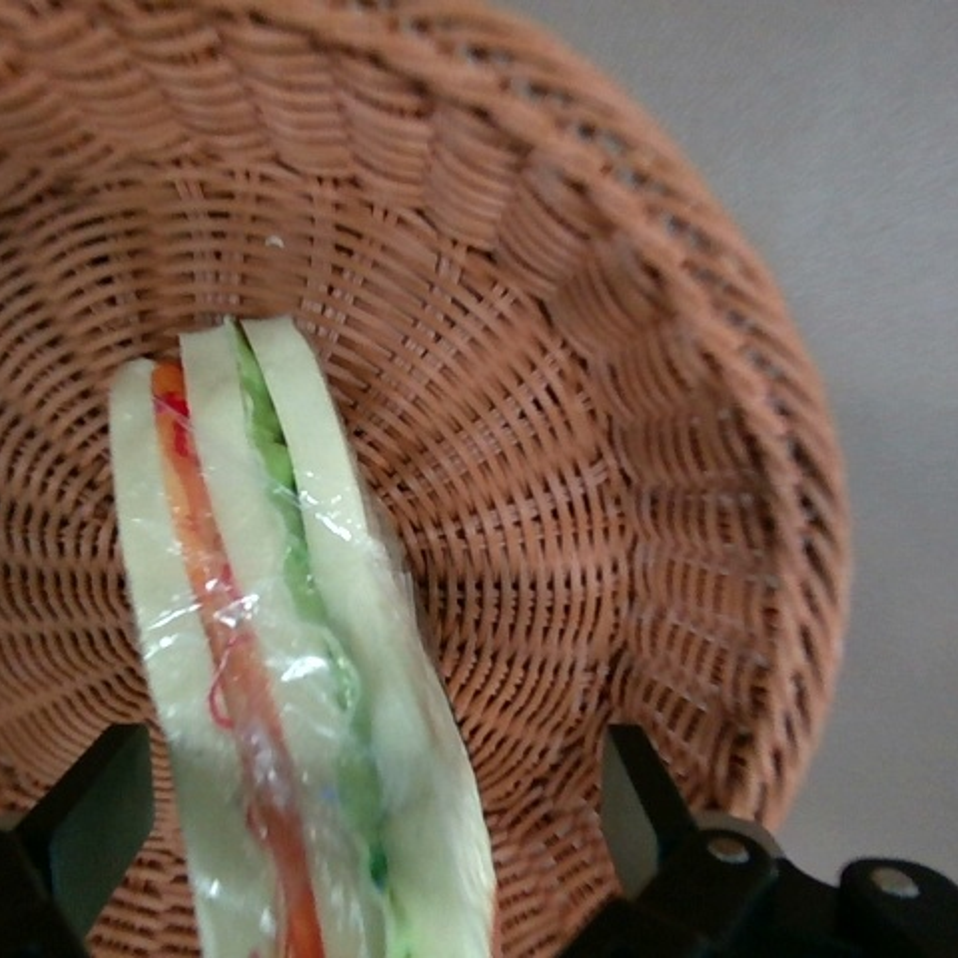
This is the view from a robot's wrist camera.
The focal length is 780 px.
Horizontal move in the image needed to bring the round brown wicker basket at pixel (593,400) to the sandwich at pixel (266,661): left.
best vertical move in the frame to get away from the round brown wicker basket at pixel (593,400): down
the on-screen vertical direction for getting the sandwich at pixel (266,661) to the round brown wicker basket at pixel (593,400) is up
